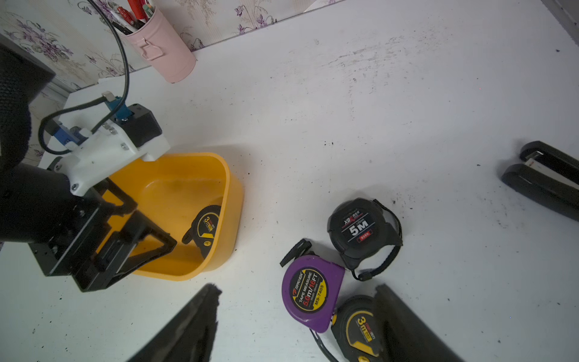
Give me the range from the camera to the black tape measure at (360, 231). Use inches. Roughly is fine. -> 9 inches
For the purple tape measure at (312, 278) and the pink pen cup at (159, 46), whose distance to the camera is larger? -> the pink pen cup
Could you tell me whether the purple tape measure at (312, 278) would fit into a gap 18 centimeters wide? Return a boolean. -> true
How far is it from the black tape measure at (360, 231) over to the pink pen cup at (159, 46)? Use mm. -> 509 millimeters
